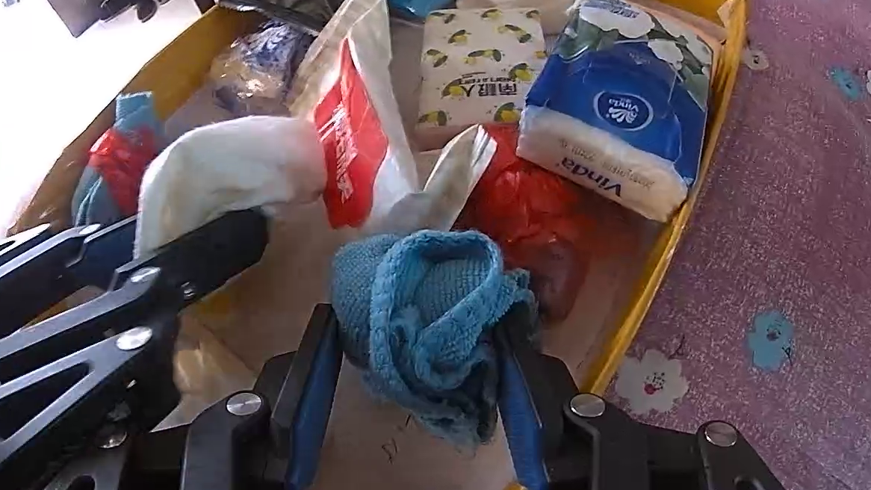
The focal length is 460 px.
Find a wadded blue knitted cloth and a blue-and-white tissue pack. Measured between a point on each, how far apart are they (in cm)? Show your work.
Wadded blue knitted cloth: at (426, 317), depth ≈ 10.3 cm
Blue-and-white tissue pack: at (627, 116), depth ≈ 12.0 cm
Offset in the image plane ≈ 7.8 cm
Depth offset = 12.0 - 10.3 = 1.7 cm
Total distance = √(offset in the image plane² + depth offset²) = √(7.8² + 1.7²) = 8.0 cm
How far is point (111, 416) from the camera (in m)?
0.07
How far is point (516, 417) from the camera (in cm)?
8.4
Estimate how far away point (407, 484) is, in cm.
12.2
